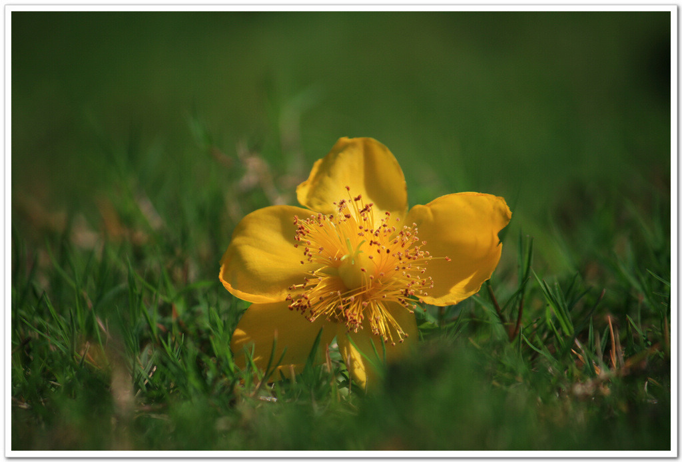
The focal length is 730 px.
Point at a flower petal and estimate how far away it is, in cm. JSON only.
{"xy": [459, 242], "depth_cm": 15.5}
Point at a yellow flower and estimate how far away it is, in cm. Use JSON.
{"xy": [354, 260], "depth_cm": 15.6}
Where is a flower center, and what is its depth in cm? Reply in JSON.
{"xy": [359, 268], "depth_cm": 15.6}
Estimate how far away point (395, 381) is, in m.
0.14
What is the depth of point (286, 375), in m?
0.15
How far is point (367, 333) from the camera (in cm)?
15.3
